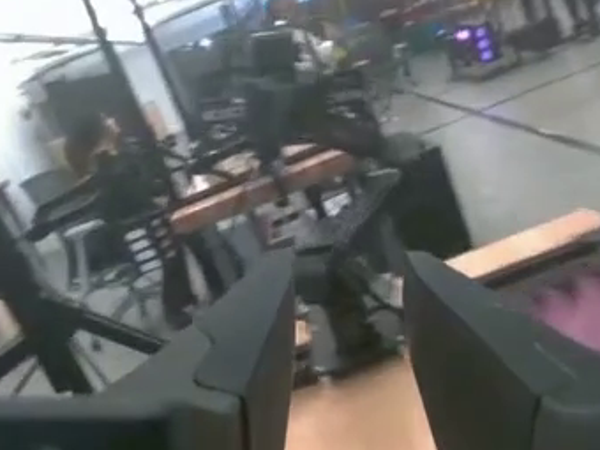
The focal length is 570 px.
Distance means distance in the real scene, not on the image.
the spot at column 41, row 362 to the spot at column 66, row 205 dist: 1.69 m
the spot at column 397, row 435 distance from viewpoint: 0.61 m
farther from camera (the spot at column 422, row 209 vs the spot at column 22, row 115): the spot at column 22, row 115
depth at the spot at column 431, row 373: 0.09 m
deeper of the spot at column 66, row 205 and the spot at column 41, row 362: the spot at column 66, row 205
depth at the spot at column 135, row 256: 2.13 m
